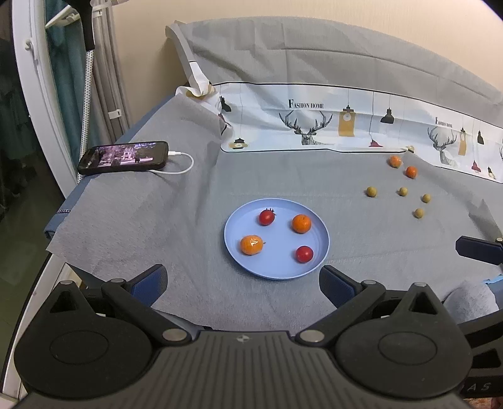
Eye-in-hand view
Question: Farther one, the grey cloth located at (x=129, y=222) or the light blue plate located at (x=276, y=263)? Tell me briefly.
Answer: The light blue plate, it's more distant.

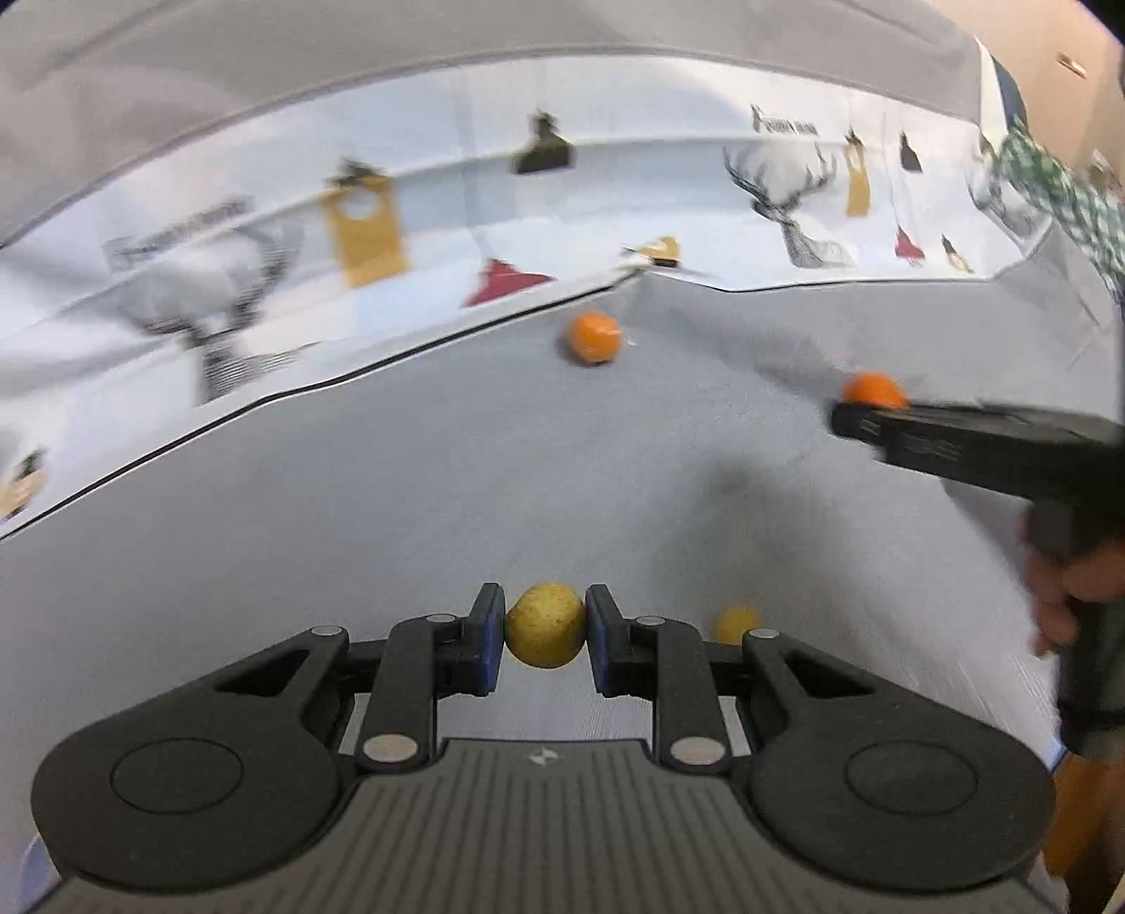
Question: Farther one, the small yellow-green fruit located at (x=545, y=626) or the big orange located at (x=595, y=335)? Tell me briefly.
Answer: The big orange, it's more distant.

